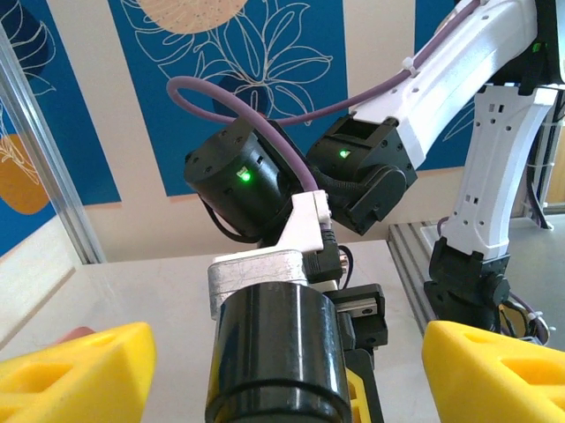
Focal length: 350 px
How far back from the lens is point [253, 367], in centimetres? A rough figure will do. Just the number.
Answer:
10
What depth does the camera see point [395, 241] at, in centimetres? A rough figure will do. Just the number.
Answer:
73
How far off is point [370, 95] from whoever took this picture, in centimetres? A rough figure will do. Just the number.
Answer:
31
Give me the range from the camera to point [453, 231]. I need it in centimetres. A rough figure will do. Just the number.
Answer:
44
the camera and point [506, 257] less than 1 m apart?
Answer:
yes
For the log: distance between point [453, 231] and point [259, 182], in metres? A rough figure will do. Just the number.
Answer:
0.33
